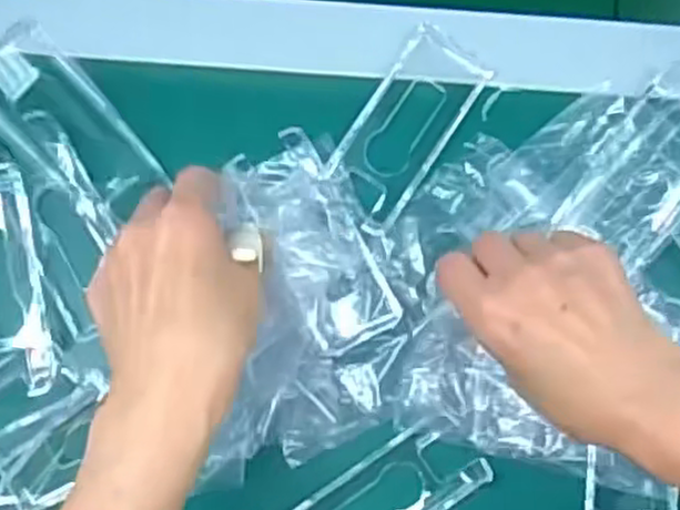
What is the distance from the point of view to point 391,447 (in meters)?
0.41

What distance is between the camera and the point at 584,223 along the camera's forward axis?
1.316ft

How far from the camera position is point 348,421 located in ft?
1.33

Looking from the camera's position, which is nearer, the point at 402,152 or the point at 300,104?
the point at 402,152

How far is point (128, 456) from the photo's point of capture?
30.5 cm

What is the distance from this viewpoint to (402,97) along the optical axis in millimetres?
426

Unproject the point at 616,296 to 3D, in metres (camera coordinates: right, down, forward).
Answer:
(0.115, 0.017, 0.331)

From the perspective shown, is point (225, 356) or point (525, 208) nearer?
point (225, 356)

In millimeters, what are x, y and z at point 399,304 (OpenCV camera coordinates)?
(30, 25, 411)

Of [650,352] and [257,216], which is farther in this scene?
[257,216]

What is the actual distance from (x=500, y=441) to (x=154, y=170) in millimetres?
217

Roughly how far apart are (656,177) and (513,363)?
132mm

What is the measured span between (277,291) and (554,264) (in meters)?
0.14

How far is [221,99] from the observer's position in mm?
468

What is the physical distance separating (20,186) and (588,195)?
285 mm

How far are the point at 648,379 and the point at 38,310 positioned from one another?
0.939 feet

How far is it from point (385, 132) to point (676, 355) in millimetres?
186

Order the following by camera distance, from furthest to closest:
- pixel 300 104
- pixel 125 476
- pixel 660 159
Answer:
pixel 300 104 → pixel 660 159 → pixel 125 476

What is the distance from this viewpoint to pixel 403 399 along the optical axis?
40.5cm

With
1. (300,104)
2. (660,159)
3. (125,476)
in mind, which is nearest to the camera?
(125,476)

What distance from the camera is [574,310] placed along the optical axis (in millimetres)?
327

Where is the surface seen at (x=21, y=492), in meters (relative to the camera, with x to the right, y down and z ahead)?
(-0.153, 0.115, 0.405)

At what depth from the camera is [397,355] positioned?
0.41 m
